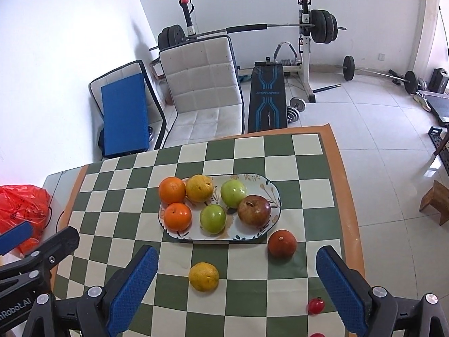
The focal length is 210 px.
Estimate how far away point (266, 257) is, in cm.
39.4
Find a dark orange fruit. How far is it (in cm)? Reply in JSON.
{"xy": [283, 244], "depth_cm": 35.2}
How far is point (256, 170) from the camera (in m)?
0.503
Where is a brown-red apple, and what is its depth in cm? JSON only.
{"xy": [254, 210], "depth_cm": 38.1}
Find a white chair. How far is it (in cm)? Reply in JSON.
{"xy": [204, 87], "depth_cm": 103.6}
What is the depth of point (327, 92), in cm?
172.0
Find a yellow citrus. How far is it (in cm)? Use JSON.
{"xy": [199, 188], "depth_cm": 42.8}
